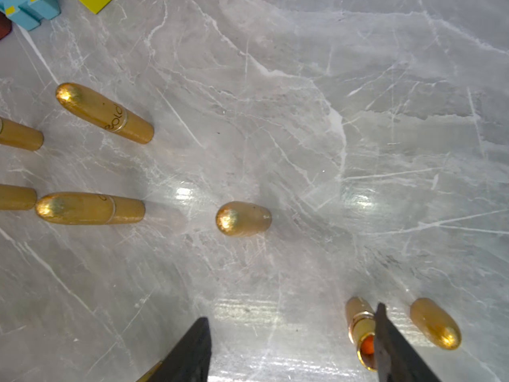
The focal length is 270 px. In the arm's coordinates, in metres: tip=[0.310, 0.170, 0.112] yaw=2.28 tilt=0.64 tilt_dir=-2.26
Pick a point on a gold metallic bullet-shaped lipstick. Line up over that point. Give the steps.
Gold metallic bullet-shaped lipstick: pixel (69, 207)
Where the gripper would land: (312, 277)
Offset right in the picture ≈ -0.134 m
Offset up in the picture ≈ 0.043 m
Picture right, in the arm's axes = (cos(yaw), sin(yaw)) = (cos(2.28), sin(2.28)) = (-0.651, 0.759)
Picture up, in the arm's axes = (-sin(yaw), cos(yaw)) = (-0.759, -0.651)
Move = offset right × picture right + offset up × picture up = -0.134 × (-0.651, 0.759) + 0.043 × (-0.759, -0.651) = (0.055, -0.130) m
Goal = tip + move = (0.310, 0.170) + (0.055, -0.130) = (0.365, 0.040) m
Length of the move = √(0.055² + (-0.130)²) = 0.141 m
Lined up before the move (within 0.02 m)? 0.141 ≥ 0.02, so no
